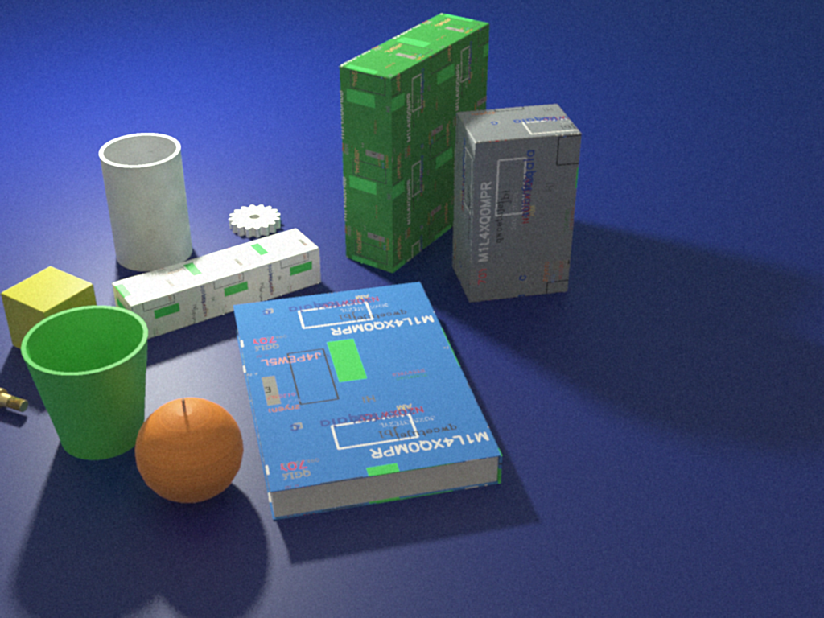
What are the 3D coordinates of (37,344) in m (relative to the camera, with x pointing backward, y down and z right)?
(-0.832, 0.026, -0.277)

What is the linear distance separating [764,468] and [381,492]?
0.285 m

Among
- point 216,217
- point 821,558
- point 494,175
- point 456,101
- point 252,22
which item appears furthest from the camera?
point 252,22

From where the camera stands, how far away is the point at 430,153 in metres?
1.061

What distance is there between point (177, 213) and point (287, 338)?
0.208 m

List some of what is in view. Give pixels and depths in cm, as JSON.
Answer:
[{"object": "box", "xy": [514, 200], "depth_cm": 97.7}, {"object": "book", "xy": [360, 401], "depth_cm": 85.8}]

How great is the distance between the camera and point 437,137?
1.062 m

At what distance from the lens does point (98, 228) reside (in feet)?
3.742

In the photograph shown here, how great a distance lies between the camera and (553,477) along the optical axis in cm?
82.5

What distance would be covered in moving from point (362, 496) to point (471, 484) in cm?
8.1

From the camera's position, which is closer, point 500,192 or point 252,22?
point 500,192

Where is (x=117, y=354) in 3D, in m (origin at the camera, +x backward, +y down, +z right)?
(-0.868, 0.035, -0.227)

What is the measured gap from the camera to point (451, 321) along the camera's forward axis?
999 millimetres

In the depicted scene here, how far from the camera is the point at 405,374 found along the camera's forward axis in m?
0.887

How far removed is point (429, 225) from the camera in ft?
3.614

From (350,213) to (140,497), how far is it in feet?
1.206

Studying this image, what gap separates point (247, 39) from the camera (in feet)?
5.290

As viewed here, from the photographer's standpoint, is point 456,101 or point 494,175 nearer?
point 494,175
